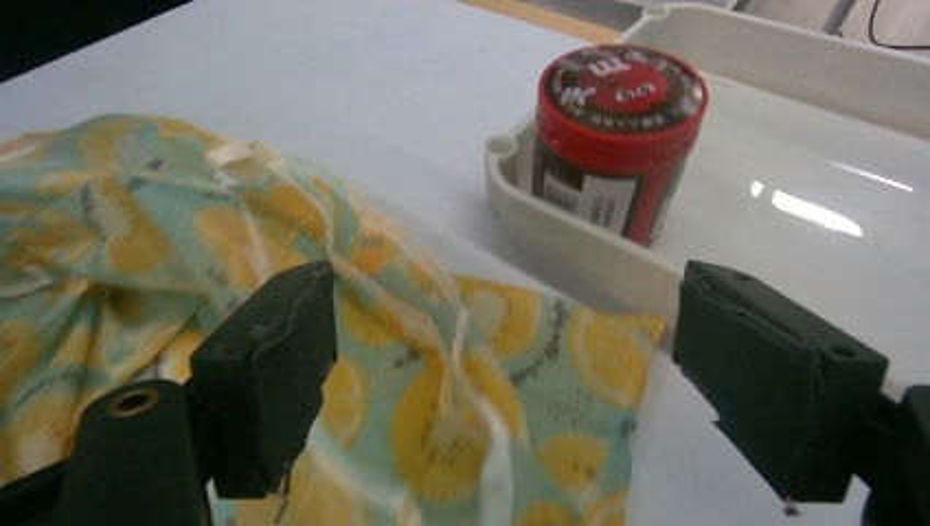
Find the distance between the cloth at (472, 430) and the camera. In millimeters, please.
Roughly 152 millimeters.

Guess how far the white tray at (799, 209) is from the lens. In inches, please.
Depth: 9.4 inches.

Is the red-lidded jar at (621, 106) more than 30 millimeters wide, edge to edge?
yes

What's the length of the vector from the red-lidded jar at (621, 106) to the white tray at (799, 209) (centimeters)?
Roughly 13.3 centimeters.

